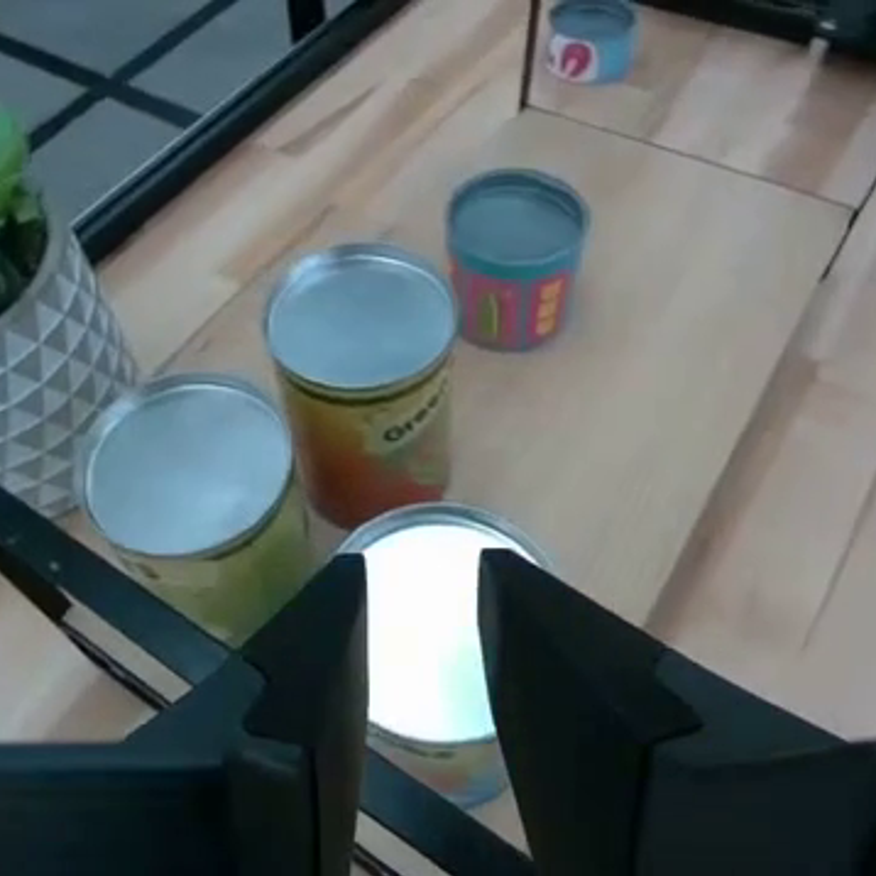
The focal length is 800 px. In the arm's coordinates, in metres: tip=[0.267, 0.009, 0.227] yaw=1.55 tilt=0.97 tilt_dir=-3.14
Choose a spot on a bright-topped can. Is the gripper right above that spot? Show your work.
Bright-topped can: pixel (424, 541)
Where the gripper would land: (399, 858)
Error right in the image ≈ 0.008 m
Error up in the image ≈ 0.063 m
Image right, in the arm's axes = (cos(yaw), sin(yaw)) = (cos(1.55), sin(1.55)) = (0.021, 1.000)
Image up, in the arm's axes = (-sin(yaw), cos(yaw)) = (-1.000, 0.021)
Move = error right × image right + error up × image up = 0.008 × (0.021, 1.000) + 0.063 × (-1.000, 0.021) = (-0.063, 0.009) m
New position = tip + move = (0.267, 0.009) + (-0.063, 0.009) = (0.204, 0.018) m
Length of the move = √((-0.063)² + 0.009²) = 0.064 m
Lined up (within 0.02 m)? 0.064 ≥ 0.02, so no
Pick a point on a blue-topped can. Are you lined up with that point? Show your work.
Blue-topped can: pixel (517, 211)
Where the gripper would land: (399, 858)
Error right in the image ≈ 0.064 m
Error up in the image ≈ 0.254 m
Image right, in the arm's axes = (cos(yaw), sin(yaw)) = (cos(1.55), sin(1.55)) = (0.021, 1.000)
Image up, in the arm's axes = (-sin(yaw), cos(yaw)) = (-1.000, 0.021)
Move = error right × image right + error up × image up = 0.064 × (0.021, 1.000) + 0.254 × (-1.000, 0.021) = (-0.253, 0.069) m
New position = tip + move = (0.267, 0.009) + (-0.253, 0.069) = (0.014, 0.078) m
Length of the move = √((-0.253)² + 0.069²) = 0.262 m
Lined up (within 0.02 m)? 0.262 ≥ 0.02, so no
